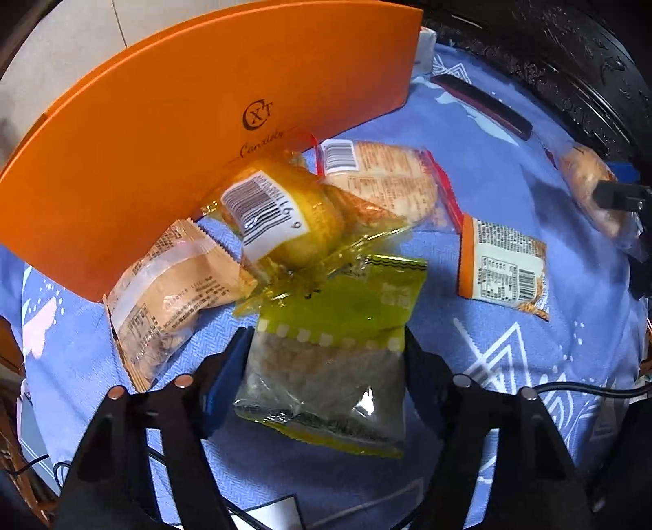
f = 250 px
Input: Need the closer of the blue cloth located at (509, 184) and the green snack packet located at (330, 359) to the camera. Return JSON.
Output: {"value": "green snack packet"}
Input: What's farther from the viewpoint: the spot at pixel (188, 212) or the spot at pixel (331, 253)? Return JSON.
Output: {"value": "spot at pixel (188, 212)"}
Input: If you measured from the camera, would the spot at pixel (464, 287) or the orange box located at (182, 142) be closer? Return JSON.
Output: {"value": "orange box located at (182, 142)"}
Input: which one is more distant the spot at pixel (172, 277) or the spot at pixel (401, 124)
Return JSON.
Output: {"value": "spot at pixel (401, 124)"}
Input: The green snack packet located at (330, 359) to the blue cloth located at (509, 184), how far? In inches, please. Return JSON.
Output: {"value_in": 8.5}
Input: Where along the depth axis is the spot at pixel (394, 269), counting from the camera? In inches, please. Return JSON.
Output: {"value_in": 4.8}
